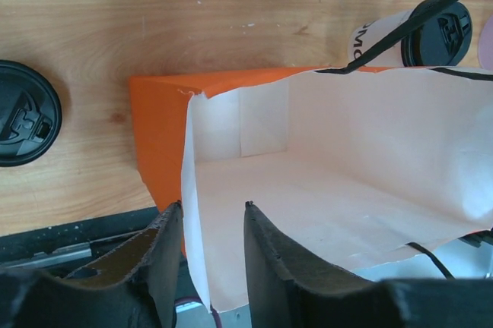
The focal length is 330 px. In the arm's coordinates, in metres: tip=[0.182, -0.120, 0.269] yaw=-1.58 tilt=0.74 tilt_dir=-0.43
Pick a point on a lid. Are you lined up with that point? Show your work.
Lid: pixel (0, 111)
Going straight down, the gripper lands at: (135, 136)
Gap right in the picture ≈ -0.125 m
Gap up in the picture ≈ 0.033 m
Picture right, in the arm's axes = (cos(yaw), sin(yaw)) = (cos(-1.58), sin(-1.58)) = (-0.009, -1.000)
Picture up, in the arm's axes = (-sin(yaw), cos(yaw)) = (1.000, -0.009)
Move = gap right · picture right + gap up · picture up = -0.125 · (-0.009, -1.000) + 0.033 · (1.000, -0.009) = (0.034, 0.125) m
Goal = tip + move = (0.182, -0.120) + (0.034, 0.125) = (0.216, 0.005) m
Distance to move = √(0.034² + 0.125²) = 0.130 m
Lined up (within 0.02 m)? 0.130 ≥ 0.02, so no
